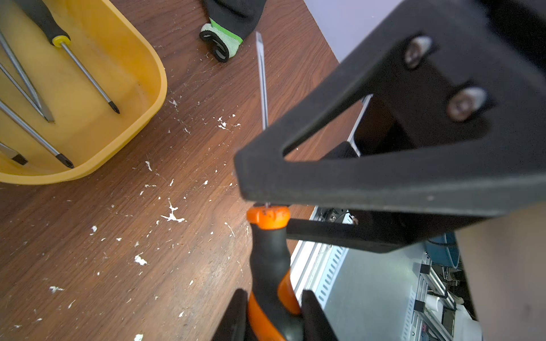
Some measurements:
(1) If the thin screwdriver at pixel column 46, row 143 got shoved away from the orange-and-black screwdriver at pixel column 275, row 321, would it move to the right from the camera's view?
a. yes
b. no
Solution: b.
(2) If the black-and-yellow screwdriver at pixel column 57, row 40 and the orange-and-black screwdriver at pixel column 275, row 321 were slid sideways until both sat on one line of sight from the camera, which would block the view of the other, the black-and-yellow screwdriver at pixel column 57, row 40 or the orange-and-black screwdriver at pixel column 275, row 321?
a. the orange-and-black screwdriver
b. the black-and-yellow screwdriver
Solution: a.
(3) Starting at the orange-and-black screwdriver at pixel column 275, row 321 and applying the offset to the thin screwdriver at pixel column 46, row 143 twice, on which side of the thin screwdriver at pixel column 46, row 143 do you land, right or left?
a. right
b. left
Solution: b.
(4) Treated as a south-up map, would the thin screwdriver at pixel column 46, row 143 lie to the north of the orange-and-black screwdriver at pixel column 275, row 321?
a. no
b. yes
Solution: a.
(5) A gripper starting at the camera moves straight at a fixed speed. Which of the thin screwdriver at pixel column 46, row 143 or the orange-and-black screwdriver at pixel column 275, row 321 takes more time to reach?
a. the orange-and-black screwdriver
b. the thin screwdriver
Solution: b.
